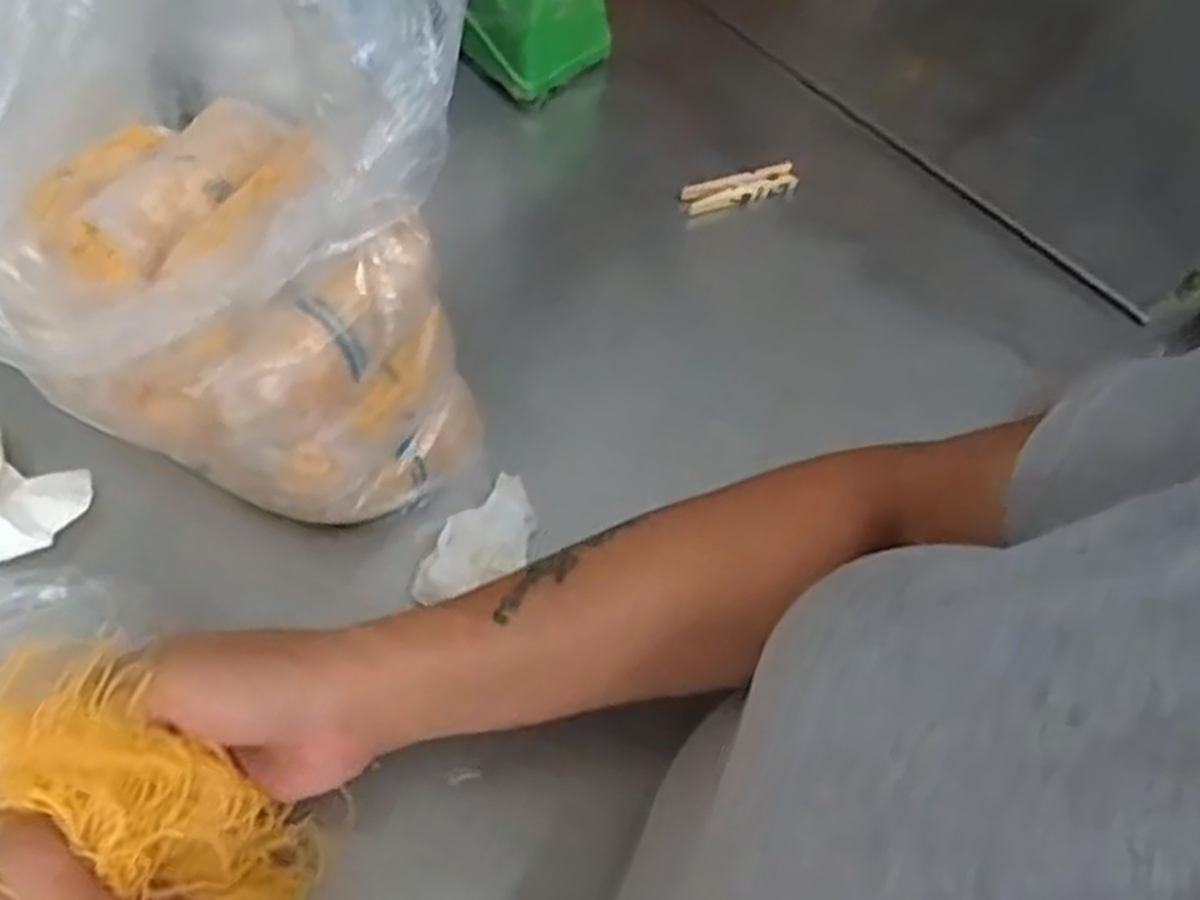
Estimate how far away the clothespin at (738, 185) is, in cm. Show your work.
Edges: (680, 204), (797, 174)
Real size: about 7.4 cm
Size in pixels = sqrt((797 - 680)^2 + (204 - 174)^2) = 121 px
Focal length: about 1030 px
Distance = focal length * real size / size in pixels = 1030 * 7.4 / 121 = 63.0 cm
